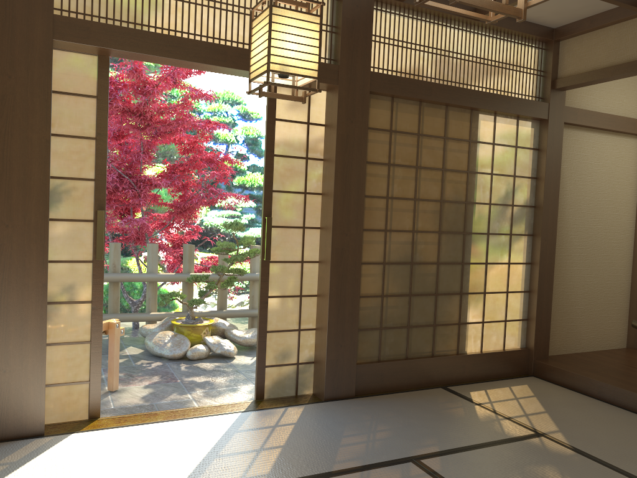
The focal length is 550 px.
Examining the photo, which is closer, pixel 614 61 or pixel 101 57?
pixel 101 57

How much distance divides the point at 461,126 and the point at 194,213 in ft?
12.6

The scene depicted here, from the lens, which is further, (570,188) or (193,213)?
(193,213)

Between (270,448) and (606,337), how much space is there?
381 centimetres

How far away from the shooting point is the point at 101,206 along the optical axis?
11.1 feet

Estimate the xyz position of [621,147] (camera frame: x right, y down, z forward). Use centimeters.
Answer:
(289, -87, 527)

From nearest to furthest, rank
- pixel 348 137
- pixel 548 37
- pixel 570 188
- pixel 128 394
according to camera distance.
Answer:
pixel 348 137
pixel 128 394
pixel 548 37
pixel 570 188

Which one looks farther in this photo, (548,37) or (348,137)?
(548,37)

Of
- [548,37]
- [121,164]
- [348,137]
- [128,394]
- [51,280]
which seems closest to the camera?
[51,280]

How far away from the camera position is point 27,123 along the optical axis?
3012 mm

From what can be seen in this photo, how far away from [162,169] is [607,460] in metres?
8.17

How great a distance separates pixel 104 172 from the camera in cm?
338

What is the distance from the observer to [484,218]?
461 cm

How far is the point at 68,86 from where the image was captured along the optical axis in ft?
10.7

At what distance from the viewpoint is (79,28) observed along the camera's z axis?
3.10 m

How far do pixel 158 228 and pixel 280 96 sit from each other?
5210mm

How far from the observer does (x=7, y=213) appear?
9.83ft

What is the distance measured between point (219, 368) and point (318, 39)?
11.6ft

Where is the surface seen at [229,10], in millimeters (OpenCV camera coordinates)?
(-571, -1473, 3554)

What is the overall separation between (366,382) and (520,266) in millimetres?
1775

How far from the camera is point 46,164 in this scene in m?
3.06

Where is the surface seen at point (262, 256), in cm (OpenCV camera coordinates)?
(-39, 12, 386)

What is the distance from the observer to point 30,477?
2.65m
